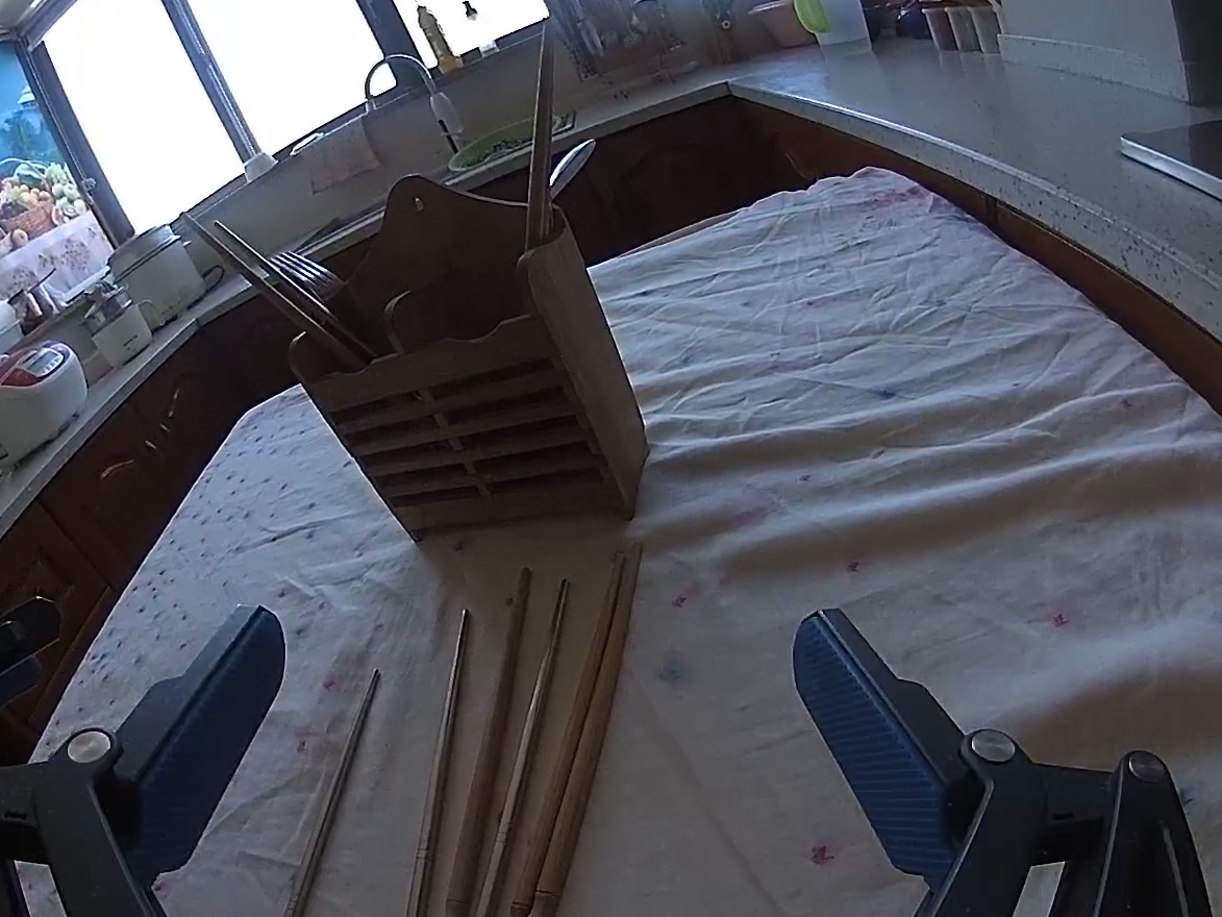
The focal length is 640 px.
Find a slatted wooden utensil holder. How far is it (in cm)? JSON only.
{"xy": [500, 406], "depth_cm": 30.3}
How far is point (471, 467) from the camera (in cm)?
33.0
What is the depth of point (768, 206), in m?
0.568
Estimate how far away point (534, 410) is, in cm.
29.5
